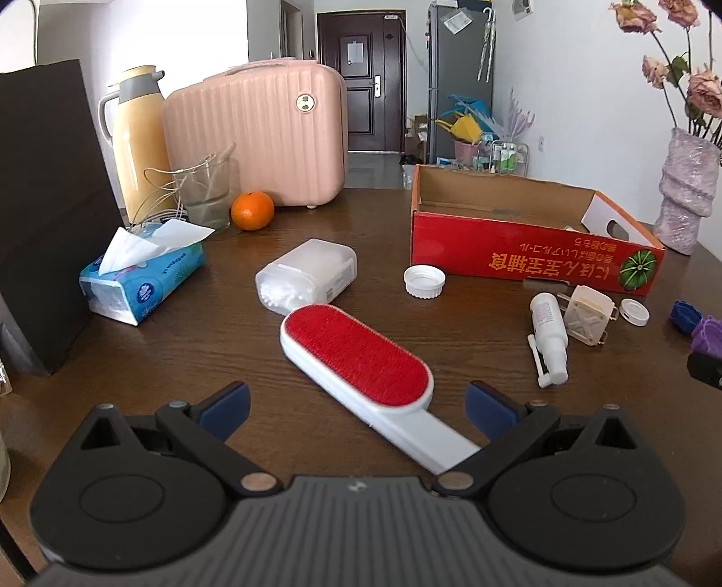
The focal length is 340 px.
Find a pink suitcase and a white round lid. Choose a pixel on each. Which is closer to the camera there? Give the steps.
Pink suitcase: at (282, 111), depth ≈ 42.6 cm
White round lid: at (424, 282), depth ≈ 32.6 cm
Comparison: 32.6 < 42.6
Answer: white round lid
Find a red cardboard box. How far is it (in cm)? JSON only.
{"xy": [482, 225], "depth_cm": 31.6}
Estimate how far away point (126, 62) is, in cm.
195.4
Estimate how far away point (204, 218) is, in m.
0.458
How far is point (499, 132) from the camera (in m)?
1.959
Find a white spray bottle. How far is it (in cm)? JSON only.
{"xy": [550, 339], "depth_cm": 23.9}
